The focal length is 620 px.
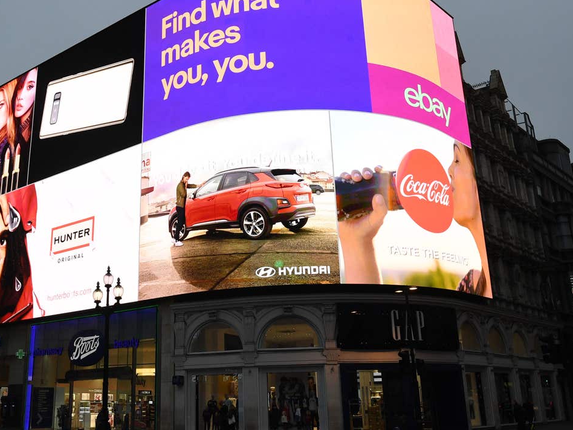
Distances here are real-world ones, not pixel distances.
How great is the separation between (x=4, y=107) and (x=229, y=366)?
2880cm

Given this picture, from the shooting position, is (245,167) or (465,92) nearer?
(245,167)

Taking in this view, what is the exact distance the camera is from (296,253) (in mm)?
30637

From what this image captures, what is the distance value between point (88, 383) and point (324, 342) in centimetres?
1546

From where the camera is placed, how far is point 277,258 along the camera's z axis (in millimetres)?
30547

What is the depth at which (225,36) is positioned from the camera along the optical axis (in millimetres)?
35318

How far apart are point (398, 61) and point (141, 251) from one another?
18134 mm

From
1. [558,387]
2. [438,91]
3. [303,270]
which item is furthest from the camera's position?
[558,387]

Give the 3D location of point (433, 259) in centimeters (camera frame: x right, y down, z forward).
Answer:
(777, 237, 3321)

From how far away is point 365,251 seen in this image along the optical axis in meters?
31.2

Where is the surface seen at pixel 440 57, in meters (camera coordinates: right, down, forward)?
(9.65, -9.88, 39.35)

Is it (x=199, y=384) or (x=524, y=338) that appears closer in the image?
(x=199, y=384)

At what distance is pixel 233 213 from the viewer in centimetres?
3142

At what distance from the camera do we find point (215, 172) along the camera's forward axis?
106ft

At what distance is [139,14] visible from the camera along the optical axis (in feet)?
131

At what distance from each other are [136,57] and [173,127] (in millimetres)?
6970

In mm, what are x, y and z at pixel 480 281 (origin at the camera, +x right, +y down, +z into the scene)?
(11083, 3809, 36097)

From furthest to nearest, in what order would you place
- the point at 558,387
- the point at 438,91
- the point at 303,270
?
the point at 558,387 > the point at 438,91 > the point at 303,270

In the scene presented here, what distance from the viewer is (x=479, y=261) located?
1437 inches

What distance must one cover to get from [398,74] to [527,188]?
21.4 m

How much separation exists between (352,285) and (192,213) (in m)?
9.04

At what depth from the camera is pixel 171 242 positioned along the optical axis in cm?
3276

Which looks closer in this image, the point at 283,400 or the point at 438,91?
the point at 283,400
